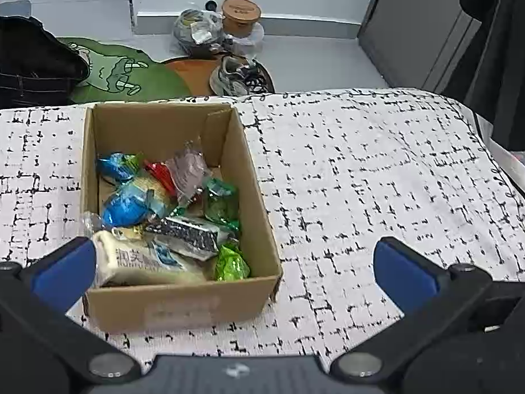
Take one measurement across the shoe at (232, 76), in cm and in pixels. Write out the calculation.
Real size: about 17.7 cm
Opposite edges: (210, 76), (269, 76)
Size in the image = 269 - 210 = 59 px
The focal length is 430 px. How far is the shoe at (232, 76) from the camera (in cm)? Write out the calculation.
Depth = focal length * real size / size in the image = 430 * 17.7 / 59 = 129.0 cm
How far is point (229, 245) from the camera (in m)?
0.380
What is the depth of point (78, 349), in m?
0.062
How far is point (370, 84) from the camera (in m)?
1.516
